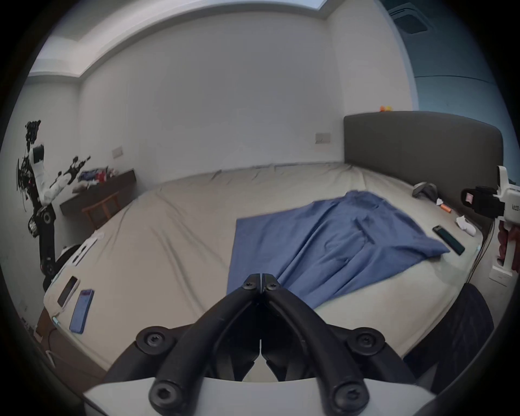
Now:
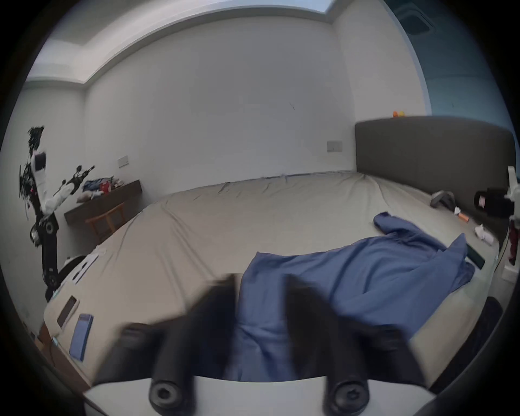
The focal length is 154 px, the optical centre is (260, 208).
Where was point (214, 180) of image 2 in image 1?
[206, 169]
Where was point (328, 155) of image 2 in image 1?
[316, 146]
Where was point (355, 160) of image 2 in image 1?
[343, 152]
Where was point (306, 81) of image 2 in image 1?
[298, 75]
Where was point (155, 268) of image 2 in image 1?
[153, 245]
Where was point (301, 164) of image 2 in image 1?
[290, 155]
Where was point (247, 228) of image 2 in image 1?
[237, 209]
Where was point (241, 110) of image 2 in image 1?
[234, 101]
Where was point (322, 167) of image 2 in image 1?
[310, 157]
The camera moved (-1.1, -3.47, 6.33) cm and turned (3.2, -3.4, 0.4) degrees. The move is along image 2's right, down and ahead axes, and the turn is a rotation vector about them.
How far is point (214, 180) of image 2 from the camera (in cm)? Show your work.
Match in image 1: (206, 169)
Lens distortion: small
Corrected for the turn = (206, 169) rotated by (-3.2, 3.4, -0.4) degrees = (216, 179)
Parallax in x = 216 - 214 = 2 px, too small to triangulate
Estimated depth ≈ 135.7 cm
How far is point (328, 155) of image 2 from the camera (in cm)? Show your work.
Match in image 1: (316, 146)
Lens distortion: too large to triangulate
Estimated depth ≈ 133.7 cm
